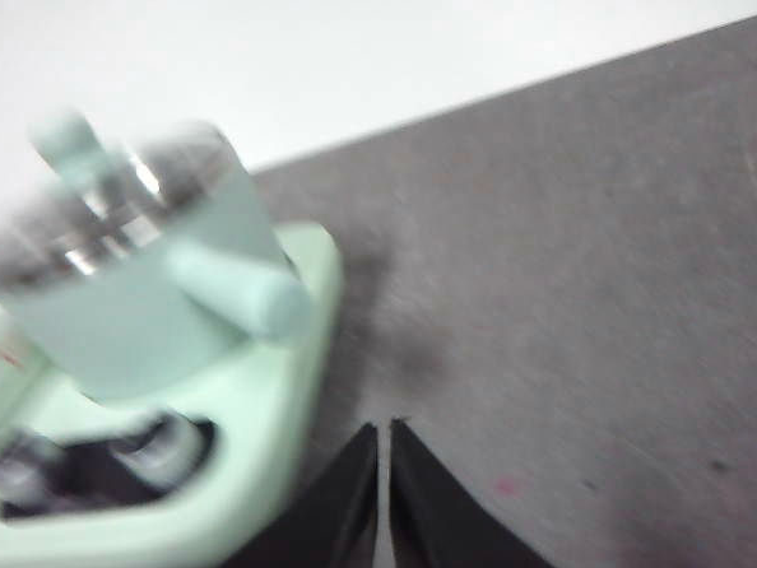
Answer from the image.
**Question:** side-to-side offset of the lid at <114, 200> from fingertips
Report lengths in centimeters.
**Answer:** For the lid at <114, 200>: 14.9 centimeters to the left.

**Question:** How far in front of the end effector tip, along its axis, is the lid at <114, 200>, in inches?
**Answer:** Looks like 8.5 inches.

